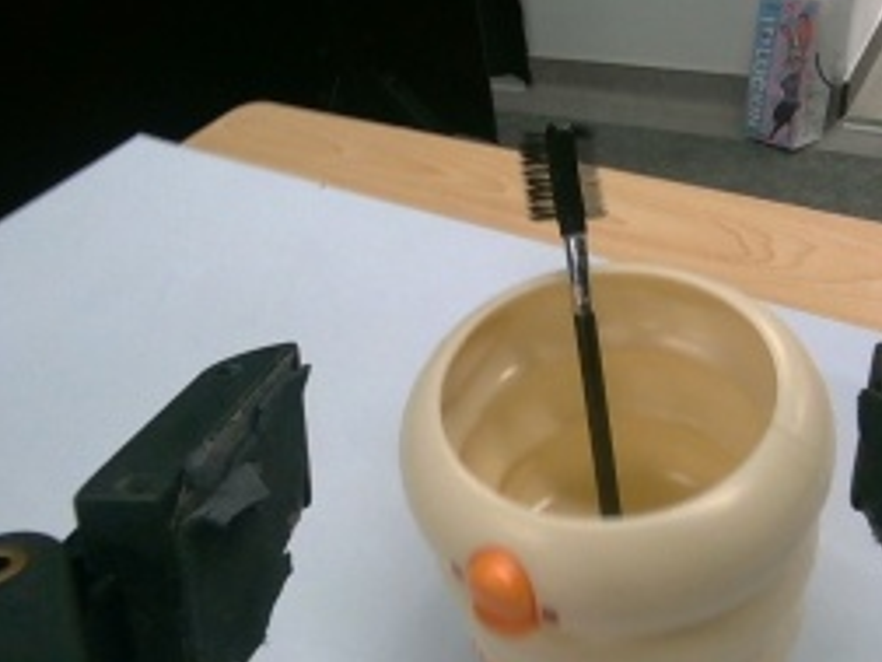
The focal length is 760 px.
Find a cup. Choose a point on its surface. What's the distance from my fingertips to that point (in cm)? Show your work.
Where the fingertips would meet: pixel (569, 401), depth: about 11.2 cm
Cup: pixel (621, 530), depth: about 15.1 cm
Ahead = object depth - fingertip depth = 15.1 - 11.2 = 3.9 cm
Right of the fingertips: about 1.3 cm
Down from the fingertips: about 2.8 cm
Distance = sqrt(ahead^2 + right^2 + down^2) = sqrt(3.9^2 + 1.3^2 + 2.8^2) = 5.0 cm
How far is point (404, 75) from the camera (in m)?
1.344
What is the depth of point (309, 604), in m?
0.261
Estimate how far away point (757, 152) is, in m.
1.487
